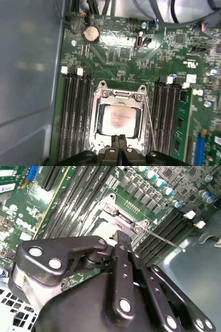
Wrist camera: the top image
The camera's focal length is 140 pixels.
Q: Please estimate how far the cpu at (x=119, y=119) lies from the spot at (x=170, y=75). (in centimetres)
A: 9 cm
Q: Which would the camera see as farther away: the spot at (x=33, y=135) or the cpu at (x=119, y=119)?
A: the cpu at (x=119, y=119)
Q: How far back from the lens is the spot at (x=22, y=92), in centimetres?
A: 12 cm
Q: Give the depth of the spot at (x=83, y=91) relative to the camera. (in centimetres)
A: 19 cm
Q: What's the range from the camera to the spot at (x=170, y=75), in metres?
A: 0.19 m
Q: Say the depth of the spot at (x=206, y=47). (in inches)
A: 7 in
